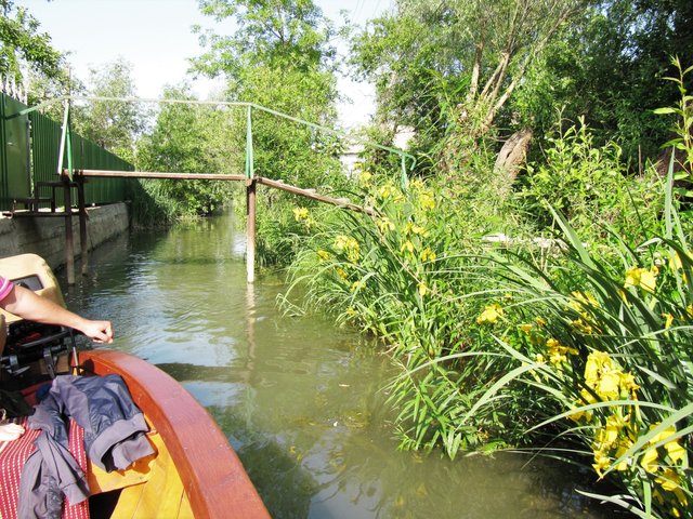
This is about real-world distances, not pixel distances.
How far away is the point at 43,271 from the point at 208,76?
2773 cm

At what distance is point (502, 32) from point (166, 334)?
41.3ft

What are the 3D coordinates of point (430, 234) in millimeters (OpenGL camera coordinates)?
(630, 191, -3902)

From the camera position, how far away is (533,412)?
301cm

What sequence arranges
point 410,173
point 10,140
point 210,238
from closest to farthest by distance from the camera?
point 410,173 → point 10,140 → point 210,238

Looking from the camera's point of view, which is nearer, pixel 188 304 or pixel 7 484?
pixel 7 484

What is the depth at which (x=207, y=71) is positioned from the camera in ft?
92.1

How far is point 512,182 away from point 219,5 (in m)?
27.3

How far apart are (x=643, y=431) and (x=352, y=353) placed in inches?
140

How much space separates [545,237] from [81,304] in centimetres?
606

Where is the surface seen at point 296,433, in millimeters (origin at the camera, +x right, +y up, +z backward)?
(-340, -1174, -3514)

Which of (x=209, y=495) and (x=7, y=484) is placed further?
(x=7, y=484)

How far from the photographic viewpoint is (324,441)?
3379 millimetres

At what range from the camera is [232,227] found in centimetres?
2136

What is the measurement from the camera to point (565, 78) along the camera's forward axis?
12.9m

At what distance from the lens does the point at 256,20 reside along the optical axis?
86.4 ft

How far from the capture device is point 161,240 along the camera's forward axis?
15.8 meters

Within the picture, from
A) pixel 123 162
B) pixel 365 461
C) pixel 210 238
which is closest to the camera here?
pixel 365 461

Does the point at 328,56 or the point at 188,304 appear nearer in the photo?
the point at 188,304

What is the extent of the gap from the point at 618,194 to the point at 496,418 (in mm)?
1993

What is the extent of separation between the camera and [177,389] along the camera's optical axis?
2307 mm

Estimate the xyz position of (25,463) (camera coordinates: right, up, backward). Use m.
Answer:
(-1.18, -0.75, -1.92)

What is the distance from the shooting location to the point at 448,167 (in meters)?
4.81
